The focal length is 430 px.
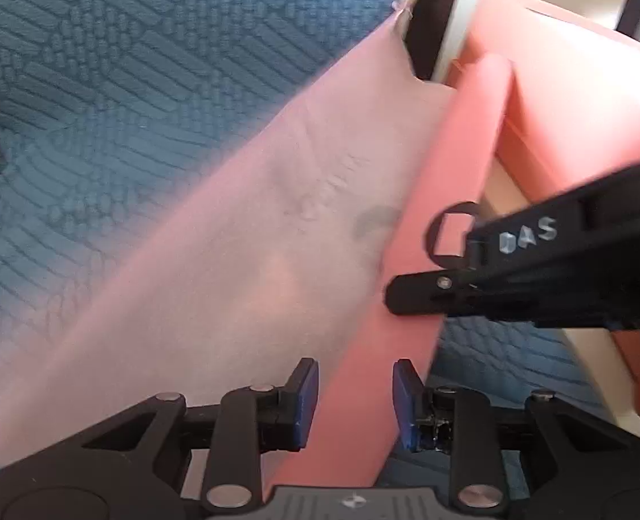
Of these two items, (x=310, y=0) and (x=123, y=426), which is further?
(x=310, y=0)

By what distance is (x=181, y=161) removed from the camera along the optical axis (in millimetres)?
262

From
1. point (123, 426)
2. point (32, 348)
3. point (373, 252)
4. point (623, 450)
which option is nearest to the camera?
point (623, 450)

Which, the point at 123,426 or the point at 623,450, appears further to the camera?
the point at 123,426

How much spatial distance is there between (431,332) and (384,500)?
0.359 feet

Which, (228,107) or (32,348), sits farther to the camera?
(228,107)

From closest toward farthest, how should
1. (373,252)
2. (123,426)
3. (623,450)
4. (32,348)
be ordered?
(623,450) < (123,426) < (32,348) < (373,252)

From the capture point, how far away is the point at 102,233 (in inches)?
8.65

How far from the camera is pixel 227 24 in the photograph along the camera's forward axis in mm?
282

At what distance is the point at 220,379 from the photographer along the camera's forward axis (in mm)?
185

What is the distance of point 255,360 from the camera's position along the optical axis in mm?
193

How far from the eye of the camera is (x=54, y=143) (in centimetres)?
25.4

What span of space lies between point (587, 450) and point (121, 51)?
35.0 cm

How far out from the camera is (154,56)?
28.1 cm

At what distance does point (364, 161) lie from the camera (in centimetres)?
28.7

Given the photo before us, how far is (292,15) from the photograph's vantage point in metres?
0.291

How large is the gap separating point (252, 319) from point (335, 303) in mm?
44

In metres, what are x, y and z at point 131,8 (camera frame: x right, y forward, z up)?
(-0.144, 0.247, 0.183)

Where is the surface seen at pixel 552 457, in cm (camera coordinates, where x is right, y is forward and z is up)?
(4.1, 6.1, -3.6)

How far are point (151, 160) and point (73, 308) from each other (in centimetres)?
11.4

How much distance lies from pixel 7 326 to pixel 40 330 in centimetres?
2.2

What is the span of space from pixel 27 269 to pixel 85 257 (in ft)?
0.125

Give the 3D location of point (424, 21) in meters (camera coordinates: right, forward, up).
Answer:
(0.085, 0.316, 0.208)
